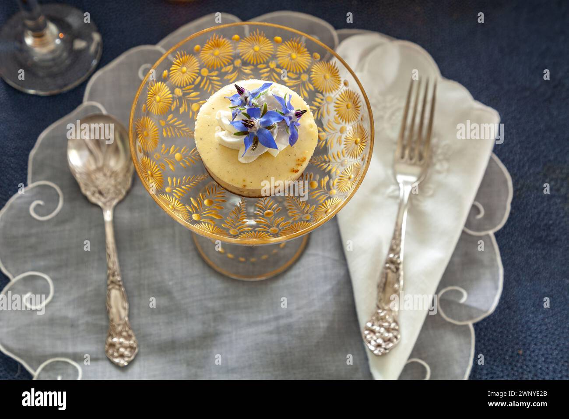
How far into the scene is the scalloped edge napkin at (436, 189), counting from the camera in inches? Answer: 22.4 inches.
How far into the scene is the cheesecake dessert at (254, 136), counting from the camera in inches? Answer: 19.2 inches.
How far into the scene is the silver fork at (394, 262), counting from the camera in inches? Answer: 21.7 inches.
